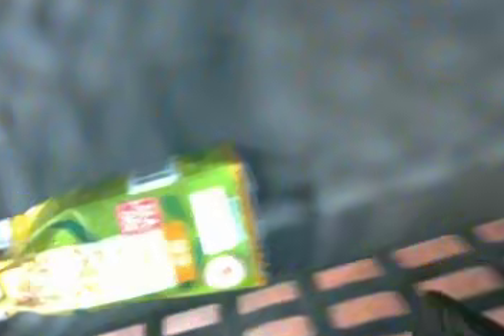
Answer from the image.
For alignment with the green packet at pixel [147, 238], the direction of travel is left.
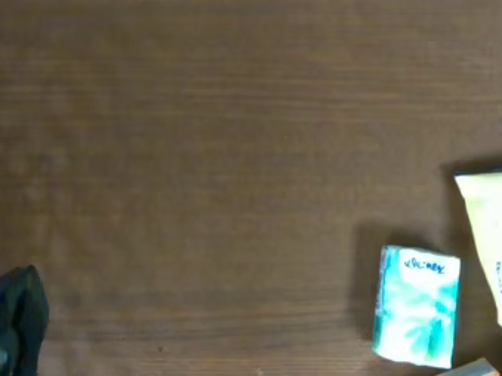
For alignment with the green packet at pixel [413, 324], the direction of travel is right.
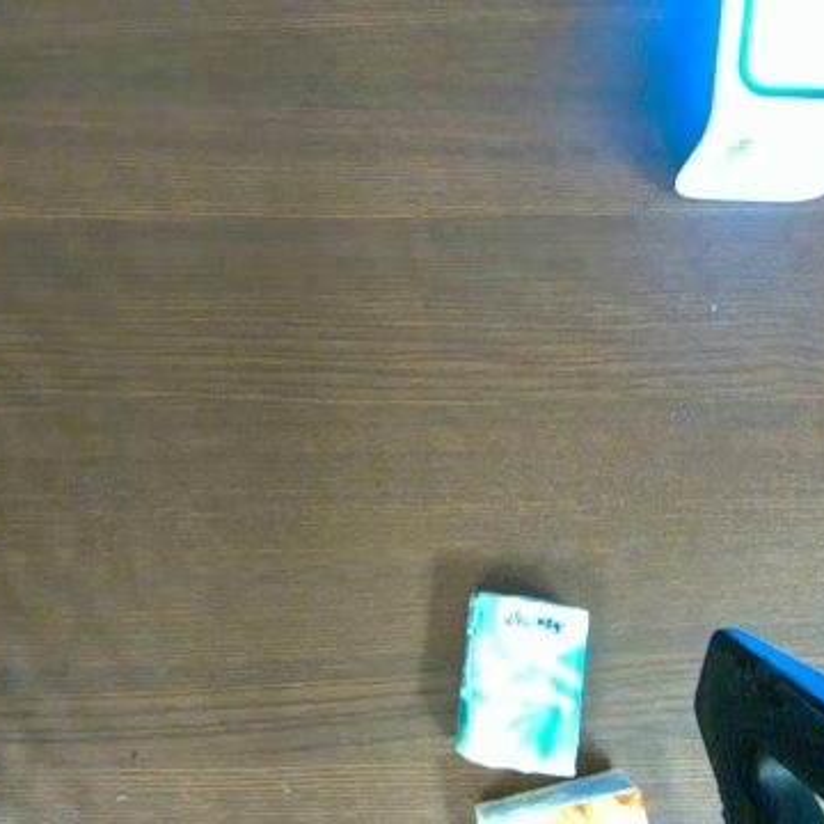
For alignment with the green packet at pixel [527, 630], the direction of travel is right.
